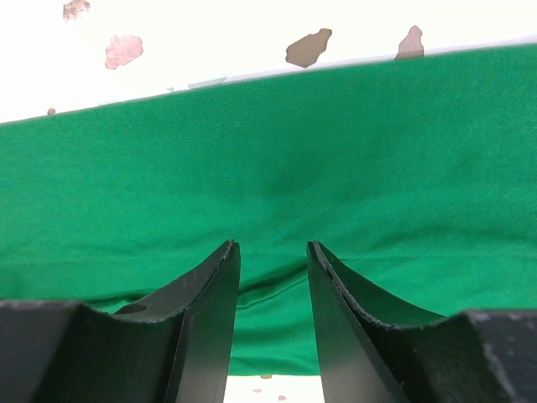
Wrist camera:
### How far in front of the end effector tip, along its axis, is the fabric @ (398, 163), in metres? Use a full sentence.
The axial distance from the jaws to the fabric is 0.032 metres.

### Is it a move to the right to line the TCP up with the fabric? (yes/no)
Yes

